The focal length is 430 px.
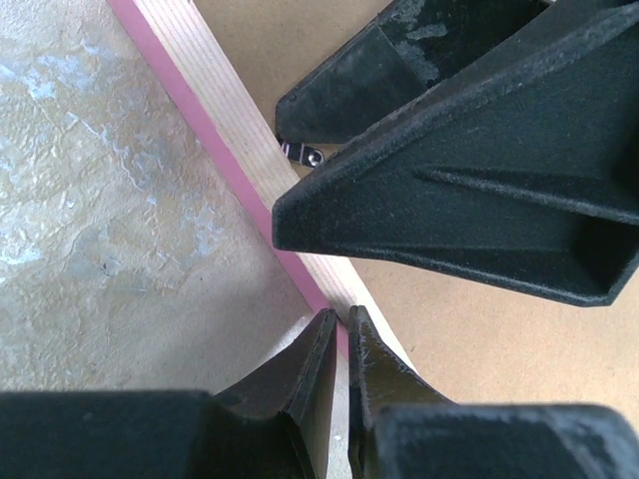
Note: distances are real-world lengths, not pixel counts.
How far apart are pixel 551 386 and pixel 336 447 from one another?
13.7cm

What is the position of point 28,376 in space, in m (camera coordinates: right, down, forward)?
(-0.079, 0.038, 0.125)

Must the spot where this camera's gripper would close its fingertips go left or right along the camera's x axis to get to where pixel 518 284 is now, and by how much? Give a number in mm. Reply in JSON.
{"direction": "right", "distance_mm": 37}

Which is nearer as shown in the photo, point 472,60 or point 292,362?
point 292,362

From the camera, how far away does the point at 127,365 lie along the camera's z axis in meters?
0.14

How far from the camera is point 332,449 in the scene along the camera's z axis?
16.8cm

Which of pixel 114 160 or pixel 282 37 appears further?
pixel 282 37

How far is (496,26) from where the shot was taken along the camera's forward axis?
0.423 ft

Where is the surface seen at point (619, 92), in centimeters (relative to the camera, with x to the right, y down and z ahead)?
(5.5, -2.7, 7.2)

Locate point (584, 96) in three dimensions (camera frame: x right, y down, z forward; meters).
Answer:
(0.048, -0.026, 0.073)

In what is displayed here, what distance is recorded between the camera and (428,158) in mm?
82

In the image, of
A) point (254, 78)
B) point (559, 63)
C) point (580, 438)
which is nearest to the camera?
point (580, 438)

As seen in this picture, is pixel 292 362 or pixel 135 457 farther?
pixel 292 362

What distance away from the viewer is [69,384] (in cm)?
13.0

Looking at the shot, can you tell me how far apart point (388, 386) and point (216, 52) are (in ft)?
0.34

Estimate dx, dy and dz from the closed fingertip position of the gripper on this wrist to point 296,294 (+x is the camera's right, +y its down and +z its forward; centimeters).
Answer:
(-1.7, -0.6, 1.4)

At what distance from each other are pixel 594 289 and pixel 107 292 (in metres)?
0.13

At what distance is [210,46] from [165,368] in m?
0.10

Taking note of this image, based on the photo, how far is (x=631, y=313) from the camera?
10.57 inches

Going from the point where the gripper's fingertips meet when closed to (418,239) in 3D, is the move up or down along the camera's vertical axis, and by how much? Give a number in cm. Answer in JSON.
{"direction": "up", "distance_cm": 2.6}

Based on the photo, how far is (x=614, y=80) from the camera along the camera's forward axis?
0.233ft

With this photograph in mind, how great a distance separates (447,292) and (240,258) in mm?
96

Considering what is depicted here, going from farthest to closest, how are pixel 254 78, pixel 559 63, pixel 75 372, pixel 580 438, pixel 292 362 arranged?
1. pixel 254 78
2. pixel 75 372
3. pixel 292 362
4. pixel 559 63
5. pixel 580 438

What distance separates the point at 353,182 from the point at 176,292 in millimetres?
83

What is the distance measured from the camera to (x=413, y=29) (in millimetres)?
130

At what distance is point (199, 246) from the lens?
14.7cm

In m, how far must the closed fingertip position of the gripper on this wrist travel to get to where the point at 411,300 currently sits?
0.05
